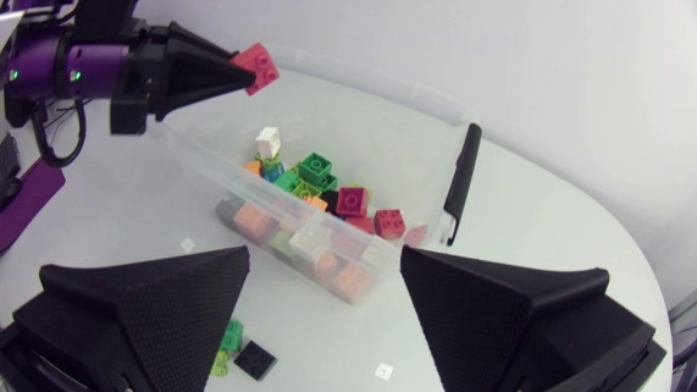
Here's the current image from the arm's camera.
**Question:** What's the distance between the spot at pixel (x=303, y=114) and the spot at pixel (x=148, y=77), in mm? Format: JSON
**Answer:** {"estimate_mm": 227}

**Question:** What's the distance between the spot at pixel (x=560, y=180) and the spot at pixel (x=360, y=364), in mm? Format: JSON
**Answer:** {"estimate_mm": 514}

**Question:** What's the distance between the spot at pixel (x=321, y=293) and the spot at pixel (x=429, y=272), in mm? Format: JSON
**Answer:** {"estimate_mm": 233}

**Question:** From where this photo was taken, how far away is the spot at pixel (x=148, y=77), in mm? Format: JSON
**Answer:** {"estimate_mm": 117}

